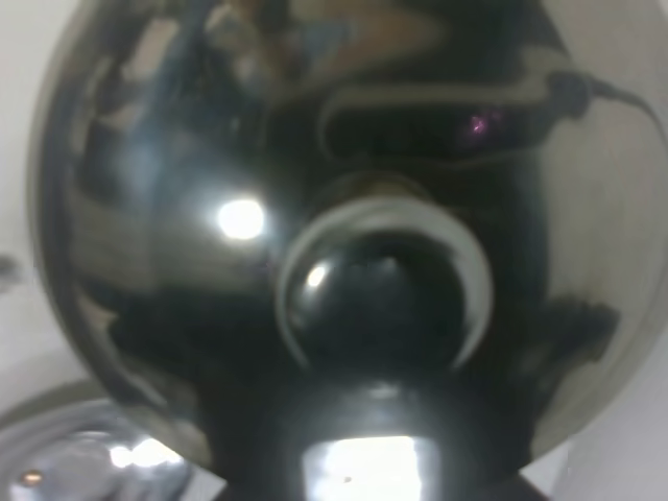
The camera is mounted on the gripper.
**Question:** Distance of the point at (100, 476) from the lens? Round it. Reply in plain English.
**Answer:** It's roughly 0.22 meters from the lens.

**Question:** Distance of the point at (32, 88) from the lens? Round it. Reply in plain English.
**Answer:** It's roughly 0.15 meters from the lens.

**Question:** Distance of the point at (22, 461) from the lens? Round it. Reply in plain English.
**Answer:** It's roughly 0.20 meters from the lens.

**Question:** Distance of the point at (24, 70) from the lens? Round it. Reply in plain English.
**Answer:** It's roughly 0.15 meters from the lens.

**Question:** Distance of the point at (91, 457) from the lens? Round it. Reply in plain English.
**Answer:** It's roughly 0.21 meters from the lens.

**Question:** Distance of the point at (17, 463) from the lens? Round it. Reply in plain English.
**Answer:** It's roughly 0.20 meters from the lens.

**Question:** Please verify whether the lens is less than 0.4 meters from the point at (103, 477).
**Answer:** Yes.

